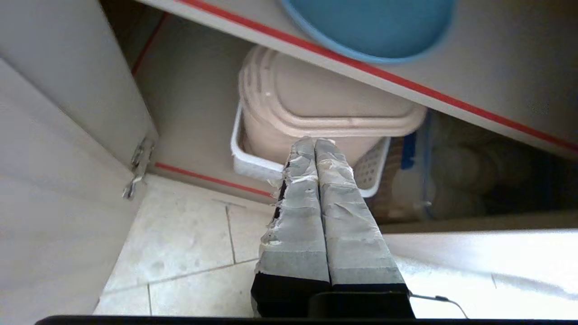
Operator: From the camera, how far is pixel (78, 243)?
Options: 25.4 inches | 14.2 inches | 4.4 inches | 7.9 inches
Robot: 14.2 inches
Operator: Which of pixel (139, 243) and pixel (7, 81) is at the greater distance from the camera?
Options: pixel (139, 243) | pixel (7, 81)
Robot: pixel (139, 243)
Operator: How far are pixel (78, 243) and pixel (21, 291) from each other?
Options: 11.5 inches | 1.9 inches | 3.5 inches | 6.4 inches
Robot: 3.5 inches
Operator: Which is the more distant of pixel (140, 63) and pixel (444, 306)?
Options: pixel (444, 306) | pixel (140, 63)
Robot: pixel (444, 306)
